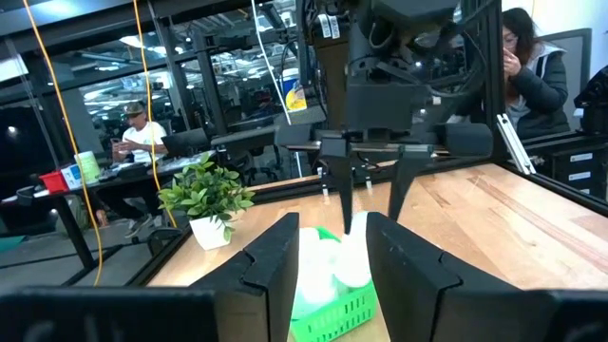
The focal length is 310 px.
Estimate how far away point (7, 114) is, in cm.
347.2
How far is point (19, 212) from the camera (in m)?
4.149
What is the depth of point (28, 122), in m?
3.491
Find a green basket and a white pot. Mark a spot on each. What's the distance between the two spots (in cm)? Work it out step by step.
Green basket: at (349, 312), depth ≈ 32.1 cm
White pot: at (207, 228), depth ≈ 58.2 cm
Difference across the image ≈ 23.6 cm
Depth difference = 58.2 − 32.1 = 26.1 cm
Straight-line distance = √(difference across the image² + depth difference²) = √(23.6² + 26.1²) = 35.2 cm
